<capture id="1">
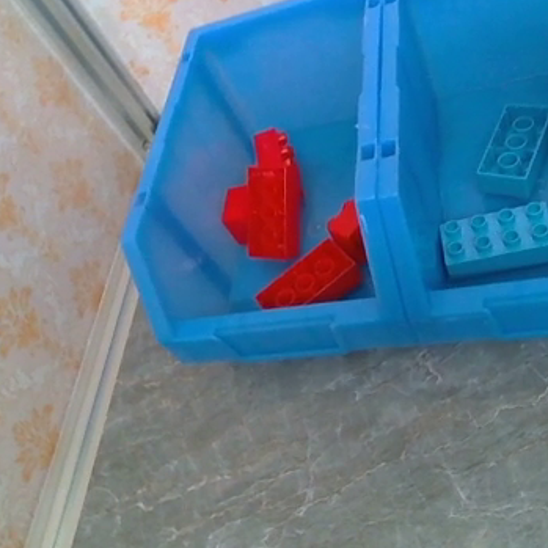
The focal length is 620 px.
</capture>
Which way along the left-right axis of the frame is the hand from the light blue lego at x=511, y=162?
left
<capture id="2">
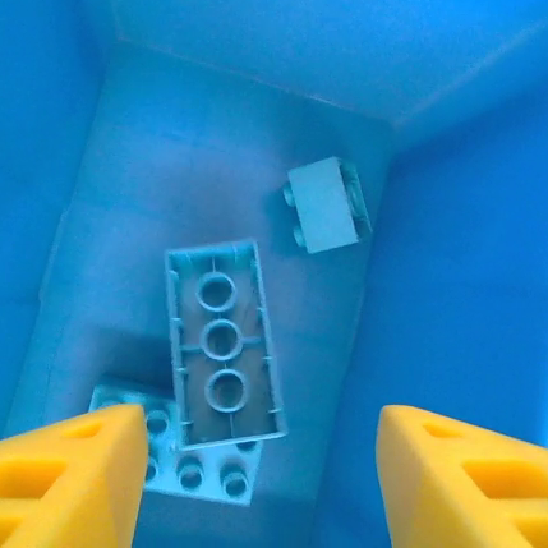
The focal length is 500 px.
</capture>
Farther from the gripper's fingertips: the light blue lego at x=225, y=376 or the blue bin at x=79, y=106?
the blue bin
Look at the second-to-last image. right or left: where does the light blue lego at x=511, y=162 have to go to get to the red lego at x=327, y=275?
left
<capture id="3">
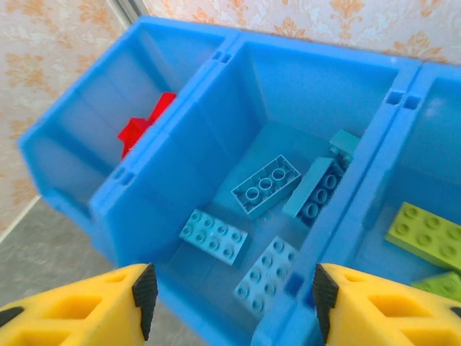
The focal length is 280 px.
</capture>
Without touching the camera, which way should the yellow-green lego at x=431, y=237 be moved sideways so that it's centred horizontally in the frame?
left
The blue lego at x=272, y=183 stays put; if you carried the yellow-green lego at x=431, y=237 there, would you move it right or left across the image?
left
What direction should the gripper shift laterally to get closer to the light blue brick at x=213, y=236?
left
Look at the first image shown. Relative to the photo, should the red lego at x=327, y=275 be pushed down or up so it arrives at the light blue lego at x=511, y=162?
up
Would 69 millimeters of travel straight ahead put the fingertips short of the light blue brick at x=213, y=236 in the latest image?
yes
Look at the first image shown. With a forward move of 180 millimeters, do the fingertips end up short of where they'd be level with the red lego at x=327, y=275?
yes
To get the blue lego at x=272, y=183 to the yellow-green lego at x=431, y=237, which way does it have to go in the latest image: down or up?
down
